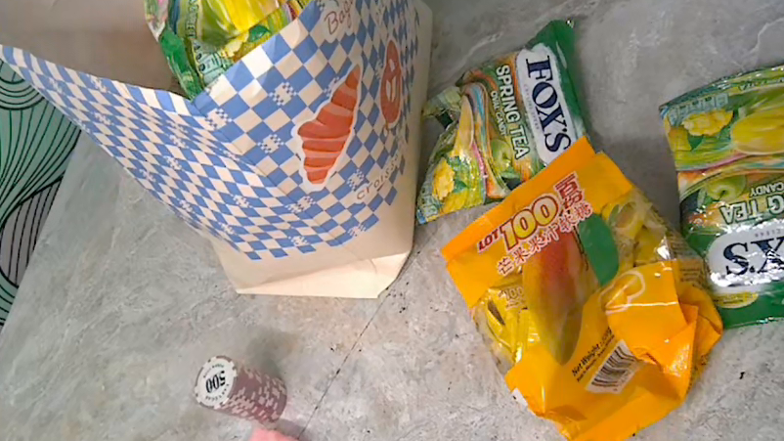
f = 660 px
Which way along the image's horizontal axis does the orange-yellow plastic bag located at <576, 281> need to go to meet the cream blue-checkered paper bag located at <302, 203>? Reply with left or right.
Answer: left
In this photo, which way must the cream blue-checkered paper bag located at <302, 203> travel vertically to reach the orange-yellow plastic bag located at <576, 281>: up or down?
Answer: down
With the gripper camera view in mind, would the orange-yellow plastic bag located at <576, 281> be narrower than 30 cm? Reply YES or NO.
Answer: YES
